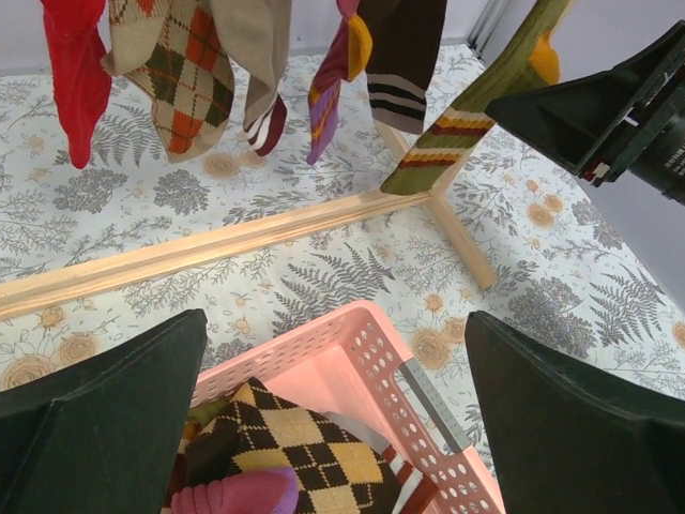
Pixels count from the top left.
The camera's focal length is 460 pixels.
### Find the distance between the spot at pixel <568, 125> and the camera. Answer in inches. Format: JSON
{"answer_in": 12.0}

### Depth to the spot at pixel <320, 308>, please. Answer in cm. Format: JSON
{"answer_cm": 47.1}

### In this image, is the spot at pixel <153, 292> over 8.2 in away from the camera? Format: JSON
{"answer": true}

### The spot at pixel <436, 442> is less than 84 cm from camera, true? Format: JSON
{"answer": true}

